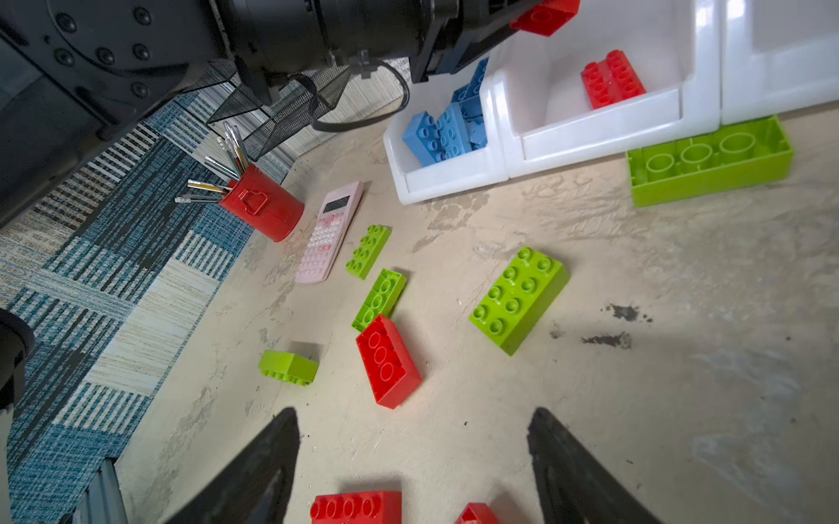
Prompt: If the red block at (394,377) were stacked directly on top of the green lego at (735,157), which way would the red block at (394,377) have to shift sideways in the image: left or right?
Response: right

Prompt: If this photo were printed on thin paper and viewed through the back against a light, would the red lego at (371,506) appear to the left or right of the green lego at (735,157)?
Response: right

